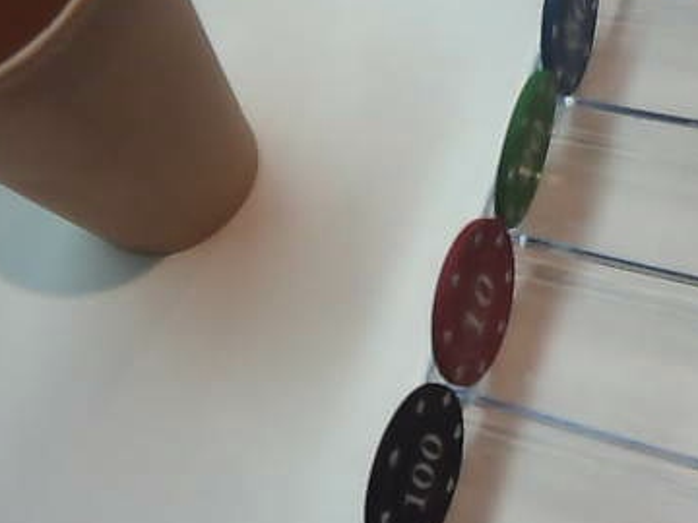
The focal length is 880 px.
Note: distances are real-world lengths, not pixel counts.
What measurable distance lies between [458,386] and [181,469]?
0.233ft

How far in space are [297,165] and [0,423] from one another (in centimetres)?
10.2

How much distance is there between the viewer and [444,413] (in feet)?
0.61

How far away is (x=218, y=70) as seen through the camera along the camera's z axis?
0.728ft

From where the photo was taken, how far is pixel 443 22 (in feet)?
0.84

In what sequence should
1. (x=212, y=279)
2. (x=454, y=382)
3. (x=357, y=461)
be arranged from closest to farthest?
(x=454, y=382) < (x=357, y=461) < (x=212, y=279)

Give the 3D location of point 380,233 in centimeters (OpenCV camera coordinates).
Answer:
(0.8, -0.7, 23.2)

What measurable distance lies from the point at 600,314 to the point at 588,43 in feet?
0.25

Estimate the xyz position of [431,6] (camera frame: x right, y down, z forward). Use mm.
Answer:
(24, -75, 258)

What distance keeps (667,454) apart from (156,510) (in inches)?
4.76

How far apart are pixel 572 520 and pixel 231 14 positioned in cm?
18.0

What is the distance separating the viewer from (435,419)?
0.18 m

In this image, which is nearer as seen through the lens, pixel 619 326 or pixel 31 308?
pixel 619 326

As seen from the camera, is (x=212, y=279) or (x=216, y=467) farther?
(x=212, y=279)

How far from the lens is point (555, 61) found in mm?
210

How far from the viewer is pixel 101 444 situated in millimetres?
228

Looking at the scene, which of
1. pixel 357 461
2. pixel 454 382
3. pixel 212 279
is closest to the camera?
pixel 454 382

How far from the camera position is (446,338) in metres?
0.18

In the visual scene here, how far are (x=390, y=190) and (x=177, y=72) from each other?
6.7 cm

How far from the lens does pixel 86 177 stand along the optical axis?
199 mm

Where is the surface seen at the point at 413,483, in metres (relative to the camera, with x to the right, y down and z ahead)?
(0.013, 0.045, 0.179)

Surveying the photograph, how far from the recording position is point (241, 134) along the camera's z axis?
0.781ft
